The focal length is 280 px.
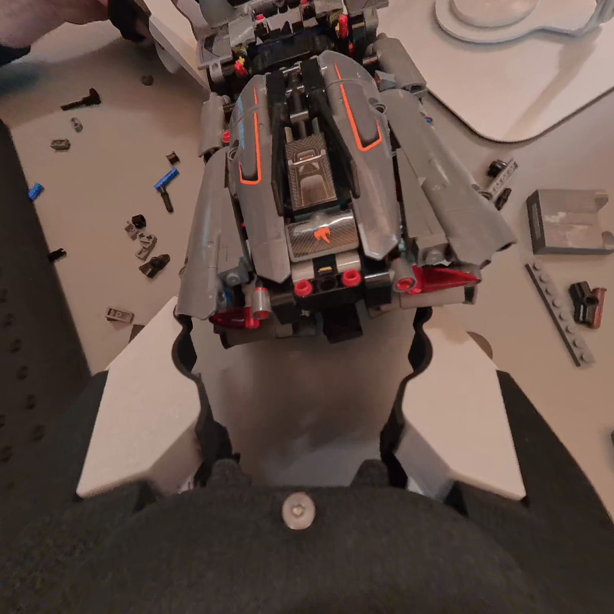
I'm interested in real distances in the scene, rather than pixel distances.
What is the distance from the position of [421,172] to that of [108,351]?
225 mm

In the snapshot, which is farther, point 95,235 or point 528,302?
point 95,235

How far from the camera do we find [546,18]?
22.0cm

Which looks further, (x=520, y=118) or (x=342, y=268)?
(x=520, y=118)

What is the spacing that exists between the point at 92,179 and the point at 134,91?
101 mm

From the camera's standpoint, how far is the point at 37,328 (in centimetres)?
19.4

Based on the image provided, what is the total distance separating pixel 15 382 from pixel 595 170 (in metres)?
0.404

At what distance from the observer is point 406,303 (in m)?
0.102

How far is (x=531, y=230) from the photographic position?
0.184 meters

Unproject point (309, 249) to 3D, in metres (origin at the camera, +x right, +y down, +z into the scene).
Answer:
(0.001, -0.019, 0.096)

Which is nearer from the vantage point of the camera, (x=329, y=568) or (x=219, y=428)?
(x=329, y=568)

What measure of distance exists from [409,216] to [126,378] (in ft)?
0.325

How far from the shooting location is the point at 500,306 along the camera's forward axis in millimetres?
174

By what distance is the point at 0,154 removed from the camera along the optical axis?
0.258m

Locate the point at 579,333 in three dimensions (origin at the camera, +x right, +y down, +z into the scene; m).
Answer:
(0.152, 0.015, 0.161)

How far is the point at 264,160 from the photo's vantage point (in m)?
0.110

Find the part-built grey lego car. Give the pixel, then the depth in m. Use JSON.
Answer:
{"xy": [308, 182], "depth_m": 0.104}

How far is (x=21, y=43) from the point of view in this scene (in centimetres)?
26.2
